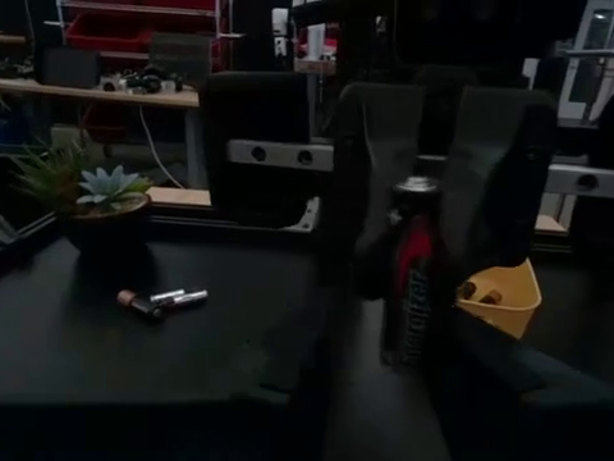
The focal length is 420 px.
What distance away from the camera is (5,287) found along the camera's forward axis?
0.425 meters

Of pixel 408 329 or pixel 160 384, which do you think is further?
pixel 160 384

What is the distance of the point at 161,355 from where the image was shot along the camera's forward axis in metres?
0.342

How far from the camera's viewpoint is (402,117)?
5.27 inches

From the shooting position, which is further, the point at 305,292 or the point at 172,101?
the point at 172,101

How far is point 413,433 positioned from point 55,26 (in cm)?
378.3

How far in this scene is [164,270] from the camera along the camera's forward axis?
0.463 metres

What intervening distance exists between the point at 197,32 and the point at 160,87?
0.799 meters

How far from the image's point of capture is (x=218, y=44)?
9.355 ft

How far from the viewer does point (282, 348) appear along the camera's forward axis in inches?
2.79

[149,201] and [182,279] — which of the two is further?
[149,201]

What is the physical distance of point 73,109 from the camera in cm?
314.7

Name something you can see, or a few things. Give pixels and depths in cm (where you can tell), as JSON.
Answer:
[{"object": "red band", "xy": [420, 241]}, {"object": "silvery cap", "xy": [417, 186], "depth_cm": 9.6}]

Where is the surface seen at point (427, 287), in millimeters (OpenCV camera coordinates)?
(26, 12, 87)

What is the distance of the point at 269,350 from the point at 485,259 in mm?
80

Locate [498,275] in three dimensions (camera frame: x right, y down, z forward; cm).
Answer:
(19.9, 4.7, 41.8)

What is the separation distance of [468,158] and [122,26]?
11.432 ft

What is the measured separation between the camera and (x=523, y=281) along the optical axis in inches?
15.09
